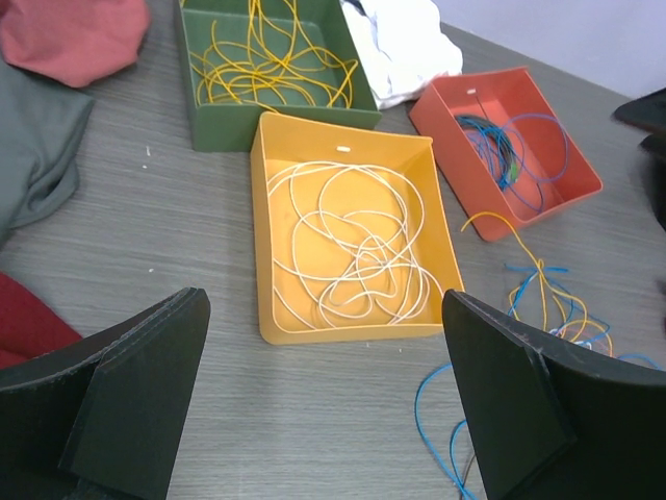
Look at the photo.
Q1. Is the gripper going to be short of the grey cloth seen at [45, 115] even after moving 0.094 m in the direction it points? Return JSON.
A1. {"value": true}

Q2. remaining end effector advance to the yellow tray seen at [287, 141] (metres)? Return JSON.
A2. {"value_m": 0.256}

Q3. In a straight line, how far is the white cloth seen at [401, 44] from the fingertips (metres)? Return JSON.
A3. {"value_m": 0.433}

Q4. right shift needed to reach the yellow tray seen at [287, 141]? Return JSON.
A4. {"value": false}

